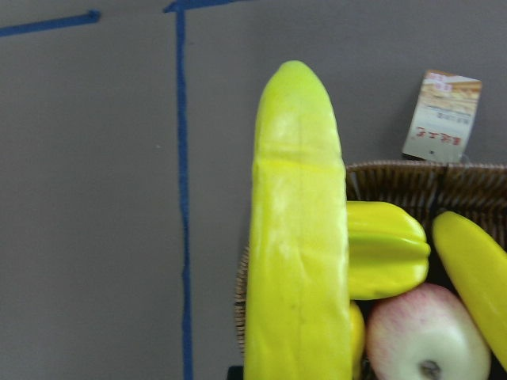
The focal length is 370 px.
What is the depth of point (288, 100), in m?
0.13
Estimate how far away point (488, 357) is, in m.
0.22
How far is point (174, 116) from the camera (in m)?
0.35
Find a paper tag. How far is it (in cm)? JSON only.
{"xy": [444, 115], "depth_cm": 28.9}
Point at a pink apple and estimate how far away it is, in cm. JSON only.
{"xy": [423, 336], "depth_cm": 22.7}
